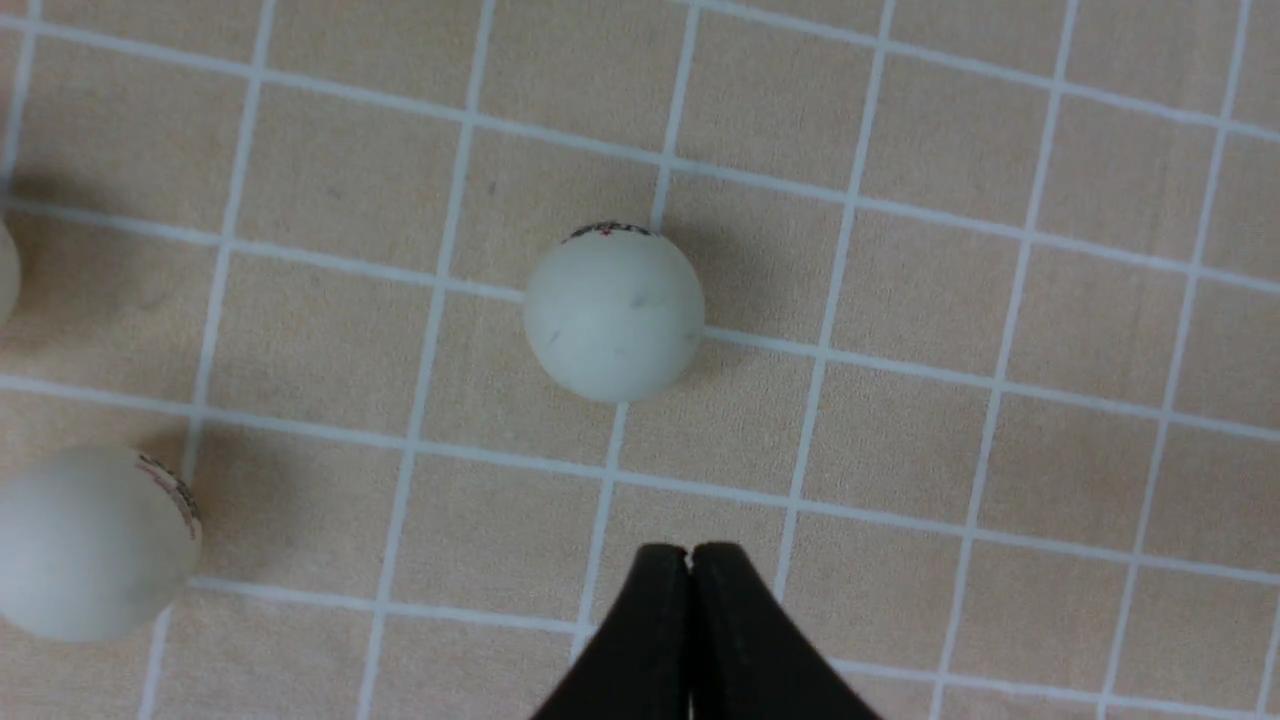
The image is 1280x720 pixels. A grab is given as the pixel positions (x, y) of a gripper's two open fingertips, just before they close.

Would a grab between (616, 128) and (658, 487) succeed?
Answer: Yes

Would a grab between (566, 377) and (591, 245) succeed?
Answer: No

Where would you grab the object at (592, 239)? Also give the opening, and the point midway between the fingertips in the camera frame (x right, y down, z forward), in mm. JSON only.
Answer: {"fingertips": [[577, 186], [638, 438]], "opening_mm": 61, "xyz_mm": [-12, -15, 212]}

